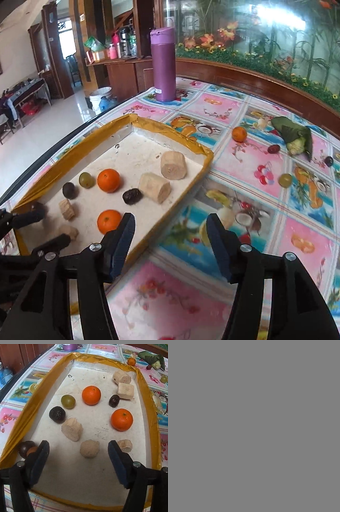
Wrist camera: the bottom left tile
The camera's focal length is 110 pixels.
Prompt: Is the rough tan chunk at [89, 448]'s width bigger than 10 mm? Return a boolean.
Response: True

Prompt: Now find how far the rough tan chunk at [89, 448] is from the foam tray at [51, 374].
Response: Approximately 0.144 m.

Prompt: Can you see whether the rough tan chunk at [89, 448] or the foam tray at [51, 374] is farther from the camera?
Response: The foam tray.

